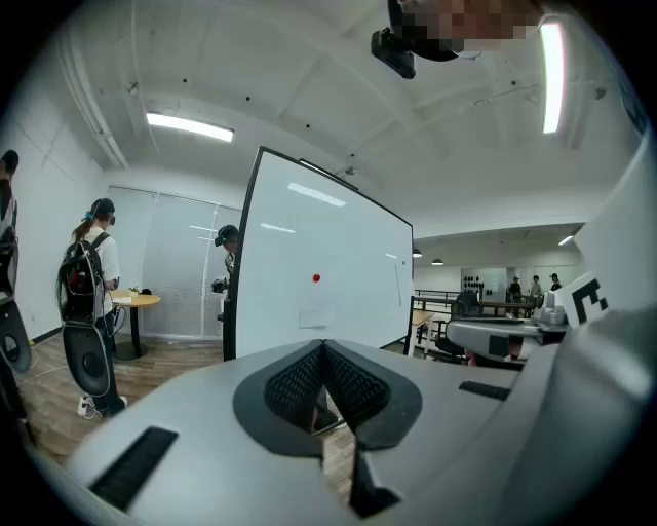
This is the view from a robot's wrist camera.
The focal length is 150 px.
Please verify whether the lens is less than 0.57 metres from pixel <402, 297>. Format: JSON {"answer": false}
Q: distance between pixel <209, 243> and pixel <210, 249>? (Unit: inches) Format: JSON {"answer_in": 3.8}
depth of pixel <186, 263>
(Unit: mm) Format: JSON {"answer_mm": 2125}
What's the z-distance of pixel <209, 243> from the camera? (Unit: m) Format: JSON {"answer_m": 2.393}
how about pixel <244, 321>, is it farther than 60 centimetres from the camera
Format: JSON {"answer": false}
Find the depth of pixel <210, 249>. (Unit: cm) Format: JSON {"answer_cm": 240.7}
